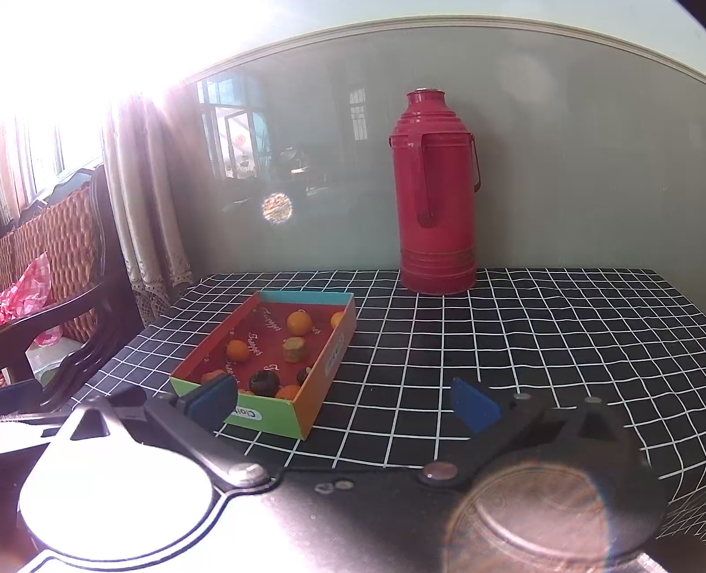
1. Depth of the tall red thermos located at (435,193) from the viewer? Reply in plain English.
I'd say 0.491 m.
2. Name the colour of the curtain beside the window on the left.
Beige
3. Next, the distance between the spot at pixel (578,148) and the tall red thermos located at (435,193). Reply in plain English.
I get 0.365 m.
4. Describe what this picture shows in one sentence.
A robot gripper faces a table with a black and white grid tablecloth, on which stand a tall pinkish-red thermos and an open shallow box holding several small round orange and dark items, with a wooden chair and a curtain on the left.
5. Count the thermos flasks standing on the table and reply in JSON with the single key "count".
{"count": 1}
